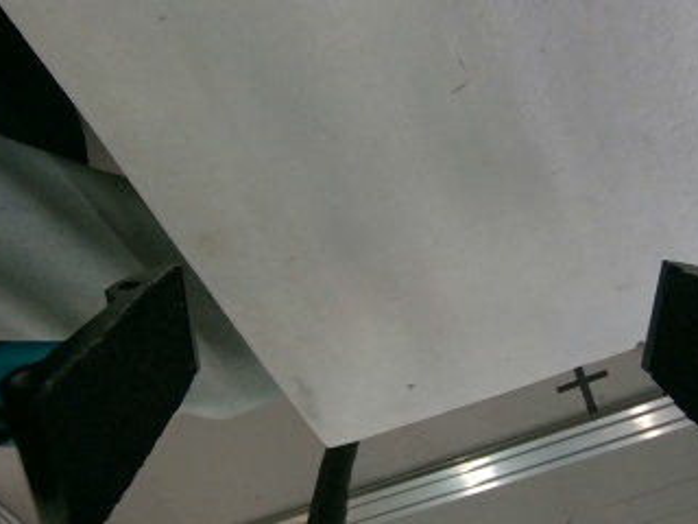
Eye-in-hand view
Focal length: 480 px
Is the aluminium rail at x=515, y=463 at a shallower depth than the point at x=374, y=92?
Answer: nope
Give me the depth of the point at x=310, y=341. (Unit: centimetres)
Answer: I'd estimate 16.0 centimeters.
Which is the more faraway one, the point at x=552, y=435 or the point at x=387, y=254?
Answer: The point at x=552, y=435 is further away.
What's the depth of the point at x=459, y=313 in this frame (centimetres)?
Answer: Roughly 15.4 centimeters from the viewpoint.
Please give distance of the point at x=374, y=92 from the aluminium rail at x=515, y=463. (Unit: centimetres)
Answer: Straight line: 95.1 centimeters.
